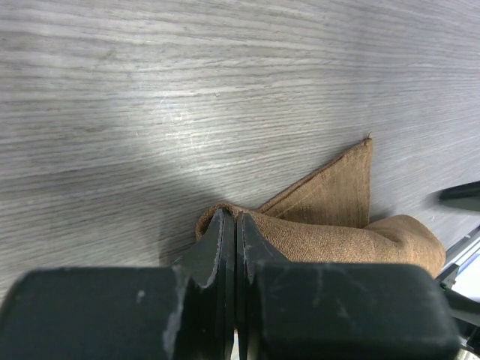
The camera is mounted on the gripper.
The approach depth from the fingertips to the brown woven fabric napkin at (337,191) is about 0.05 m.
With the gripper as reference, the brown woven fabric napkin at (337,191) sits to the right.
